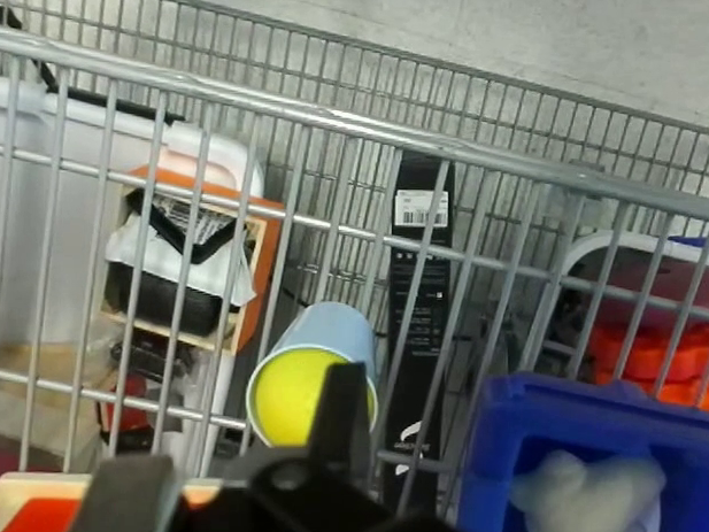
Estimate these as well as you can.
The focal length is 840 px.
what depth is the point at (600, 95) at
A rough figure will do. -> Approx. 104 centimeters
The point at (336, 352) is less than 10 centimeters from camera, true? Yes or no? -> No
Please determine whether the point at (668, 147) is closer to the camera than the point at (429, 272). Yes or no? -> No
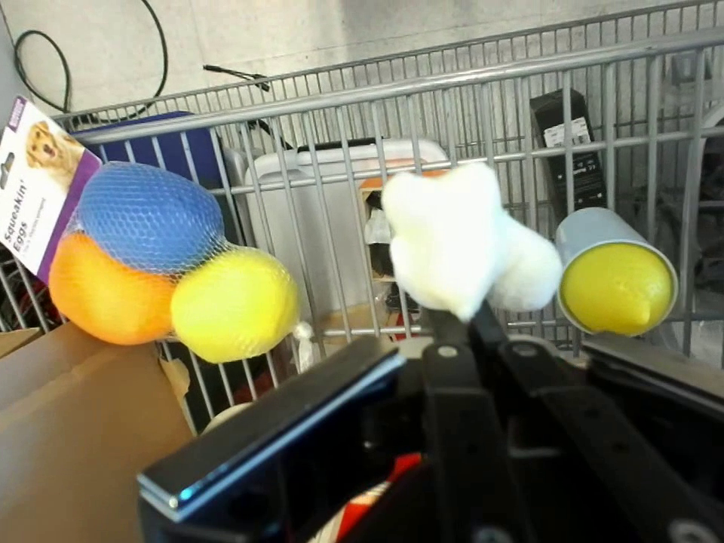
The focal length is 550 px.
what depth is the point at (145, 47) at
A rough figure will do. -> Approx. 104 centimeters
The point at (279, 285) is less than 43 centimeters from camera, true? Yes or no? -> Yes
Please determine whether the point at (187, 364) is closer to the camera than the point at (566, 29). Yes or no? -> Yes
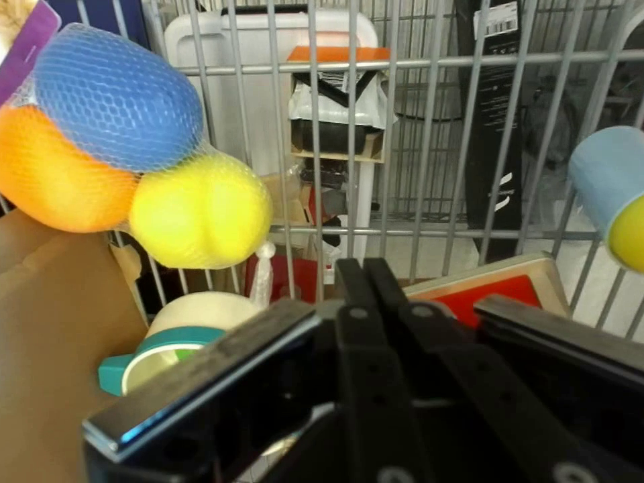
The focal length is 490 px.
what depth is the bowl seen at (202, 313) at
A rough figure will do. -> Approx. 32 centimeters
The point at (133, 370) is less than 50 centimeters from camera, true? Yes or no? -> Yes
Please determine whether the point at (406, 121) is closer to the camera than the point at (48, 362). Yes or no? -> No
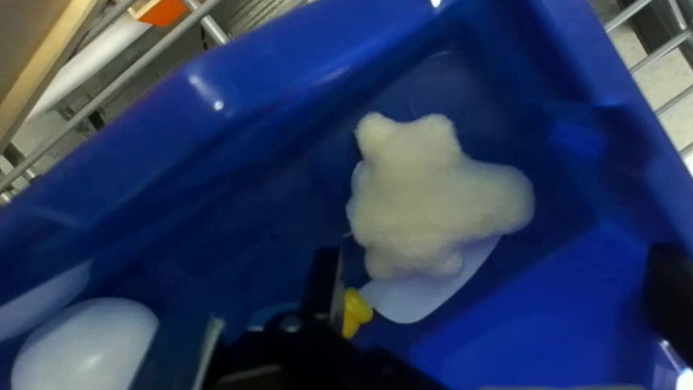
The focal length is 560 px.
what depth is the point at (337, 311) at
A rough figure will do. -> Approx. 14 centimeters
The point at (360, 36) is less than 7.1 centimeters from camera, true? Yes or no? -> No
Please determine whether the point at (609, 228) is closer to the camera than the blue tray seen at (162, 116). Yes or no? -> No
